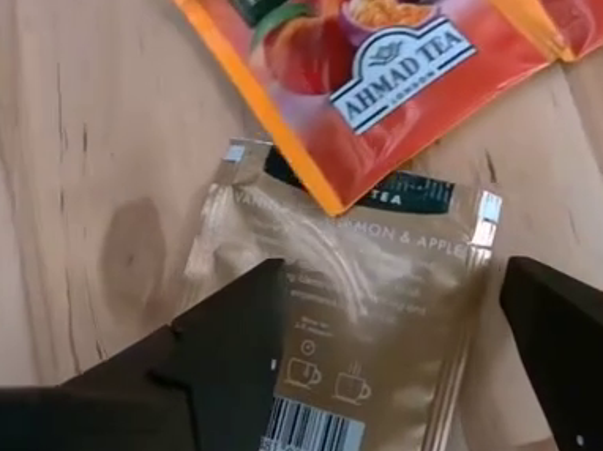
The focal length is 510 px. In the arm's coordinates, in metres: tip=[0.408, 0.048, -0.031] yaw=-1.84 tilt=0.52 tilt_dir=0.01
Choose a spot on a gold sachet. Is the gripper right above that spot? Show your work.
Gold sachet: at (357, 306)
Going straight down, the gripper lands at: (408, 276)
Error right in the picture ≈ -0.011 m
Error up in the picture ≈ -0.006 m
Picture right, in the arm's axes = (cos(yaw), sin(yaw)) = (cos(-1.84), sin(-1.84)) = (-0.266, -0.964)
Picture up, in the arm's axes = (-sin(yaw), cos(yaw)) = (0.964, -0.266)
Move = error right × picture right + error up × picture up = -0.011 × (-0.266, -0.964) + (-0.006) × (0.964, -0.266) = (-0.003, 0.012) m
Target = tip + move = (0.408, 0.048) + (-0.003, 0.012) = (0.405, 0.060) m
Distance to move = √((-0.003)² + 0.012²) = 0.012 m
Lined up (within 0.02 m)? 0.012 < 0.02, so yes
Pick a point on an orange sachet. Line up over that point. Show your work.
Orange sachet: at (365, 48)
Going straight down, the gripper lands at: (408, 276)
Error right in the picture ≈ -0.009 m
Error up in the picture ≈ 0.051 m
Picture right, in the arm's axes = (cos(yaw), sin(yaw)) = (cos(-1.84), sin(-1.84)) = (-0.266, -0.964)
Picture up, in the arm's axes = (-sin(yaw), cos(yaw)) = (0.964, -0.266)
Move = error right × picture right + error up × picture up = -0.009 × (-0.266, -0.964) + 0.051 × (0.964, -0.266) = (0.052, -0.005) m
Target = tip + move = (0.408, 0.048) + (0.052, -0.005) = (0.460, 0.043) m
Distance to move = √(0.052² + (-0.005)²) = 0.052 m
Lined up before moving (within 0.02 m)? 0.052 ≥ 0.02, so no
